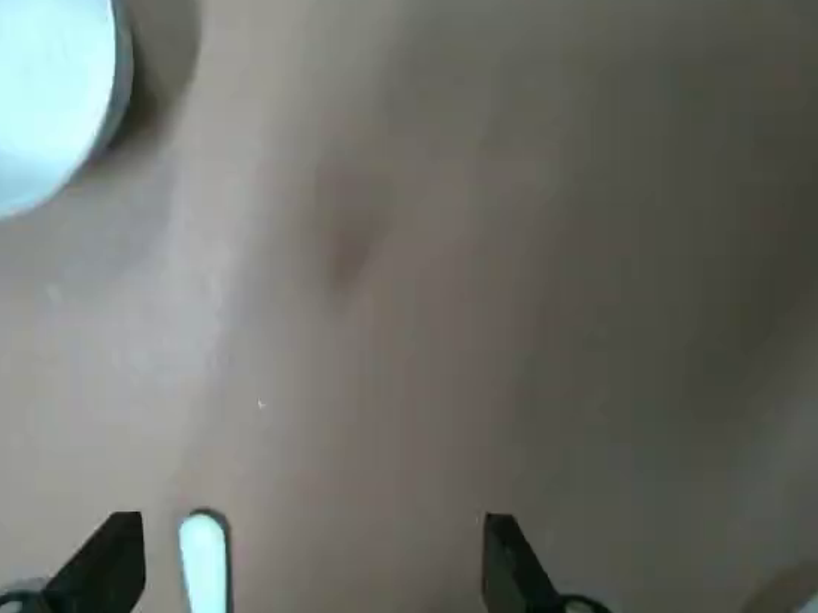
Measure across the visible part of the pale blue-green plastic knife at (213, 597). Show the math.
Real size ≈ 2.0 cm
Opposite edges: (189, 599), (229, 597)
Size in pixels = √((229 − 189)² + (599 − 597)²) = 40 px
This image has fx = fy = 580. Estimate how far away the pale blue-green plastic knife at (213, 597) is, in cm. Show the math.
Distance = focal length × real size ÷ size in pixels = 580 × 2.0 ÷ 40 = 29.0 cm
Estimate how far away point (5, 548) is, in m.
0.285
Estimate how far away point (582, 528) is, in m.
0.271
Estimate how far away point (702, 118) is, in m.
0.219
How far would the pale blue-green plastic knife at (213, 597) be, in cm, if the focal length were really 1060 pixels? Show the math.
Distance = focal length × real size ÷ size in pixels = 1060 × 2.0 ÷ 40 = 53.0 cm
